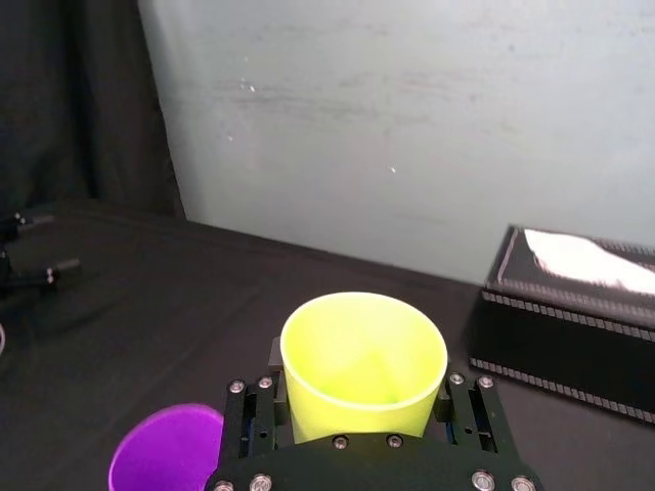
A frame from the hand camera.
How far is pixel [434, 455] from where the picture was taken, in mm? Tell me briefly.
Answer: The depth of pixel [434, 455] is 117 millimetres.
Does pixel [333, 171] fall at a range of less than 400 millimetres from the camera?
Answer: no
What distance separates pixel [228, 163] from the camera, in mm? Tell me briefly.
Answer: Along the camera's viewing axis, pixel [228, 163] is 957 millimetres out.
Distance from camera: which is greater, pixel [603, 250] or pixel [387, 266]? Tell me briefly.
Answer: Between pixel [387, 266] and pixel [603, 250], the one that lies farther from the camera is pixel [387, 266].
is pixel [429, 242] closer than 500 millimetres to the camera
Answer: no
